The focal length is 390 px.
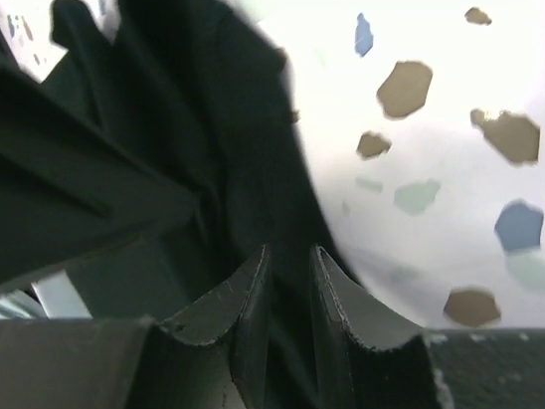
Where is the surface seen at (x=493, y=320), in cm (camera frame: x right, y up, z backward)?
(6.8, -3.6, -11.5)

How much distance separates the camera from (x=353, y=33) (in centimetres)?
11.7

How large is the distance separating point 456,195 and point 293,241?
7.1 cm

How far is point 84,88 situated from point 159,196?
0.105 metres

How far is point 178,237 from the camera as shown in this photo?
196mm

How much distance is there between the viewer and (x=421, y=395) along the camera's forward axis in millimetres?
39

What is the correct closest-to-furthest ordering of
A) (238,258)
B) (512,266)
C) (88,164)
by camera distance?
(512,266)
(88,164)
(238,258)

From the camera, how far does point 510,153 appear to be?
3.79 inches

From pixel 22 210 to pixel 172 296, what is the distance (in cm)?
11.1

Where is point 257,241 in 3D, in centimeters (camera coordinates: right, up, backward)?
(-0.7, -1.6, -17.5)

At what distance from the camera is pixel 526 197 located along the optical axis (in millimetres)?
97

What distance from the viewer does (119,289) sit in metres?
0.261

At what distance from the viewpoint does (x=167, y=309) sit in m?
0.226

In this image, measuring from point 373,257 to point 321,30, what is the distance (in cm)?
8.0

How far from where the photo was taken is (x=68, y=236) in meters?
0.126

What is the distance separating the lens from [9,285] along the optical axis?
0.111 metres

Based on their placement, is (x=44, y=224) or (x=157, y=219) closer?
(x=44, y=224)

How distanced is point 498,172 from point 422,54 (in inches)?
1.49

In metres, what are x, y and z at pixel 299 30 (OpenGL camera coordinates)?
(0.009, 0.058, -0.131)

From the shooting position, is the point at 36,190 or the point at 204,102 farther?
the point at 204,102

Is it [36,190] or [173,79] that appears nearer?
[36,190]

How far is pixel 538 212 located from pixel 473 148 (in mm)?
23

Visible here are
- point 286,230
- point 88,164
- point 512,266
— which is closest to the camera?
point 512,266
